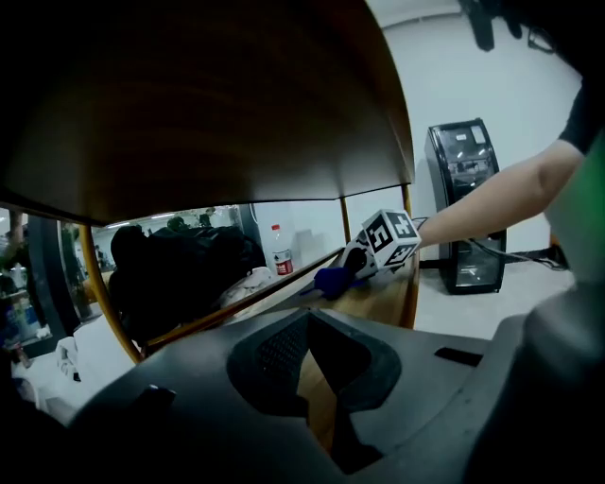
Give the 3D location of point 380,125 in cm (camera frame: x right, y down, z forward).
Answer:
(4.8, -7.3, 6.9)

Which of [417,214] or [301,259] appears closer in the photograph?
[301,259]

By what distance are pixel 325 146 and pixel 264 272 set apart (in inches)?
17.38

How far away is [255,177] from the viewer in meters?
0.144

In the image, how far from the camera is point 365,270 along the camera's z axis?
284mm

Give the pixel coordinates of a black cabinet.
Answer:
[475,267]

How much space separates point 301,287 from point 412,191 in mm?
1183

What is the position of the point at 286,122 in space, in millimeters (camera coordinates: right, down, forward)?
(-9, -63, 63)

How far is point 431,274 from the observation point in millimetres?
933

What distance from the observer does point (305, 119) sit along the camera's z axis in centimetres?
6.3

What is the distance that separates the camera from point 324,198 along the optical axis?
17.25 inches

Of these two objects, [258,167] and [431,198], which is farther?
[431,198]

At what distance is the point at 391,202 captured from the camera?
1055 mm

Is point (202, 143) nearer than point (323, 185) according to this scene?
Yes

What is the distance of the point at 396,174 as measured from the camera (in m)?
0.220

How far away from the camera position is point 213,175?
4.33 inches

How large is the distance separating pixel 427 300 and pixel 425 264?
1.640 ft

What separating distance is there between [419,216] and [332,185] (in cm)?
114.3

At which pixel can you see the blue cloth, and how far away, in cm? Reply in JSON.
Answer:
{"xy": [332, 281], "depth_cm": 29.3}
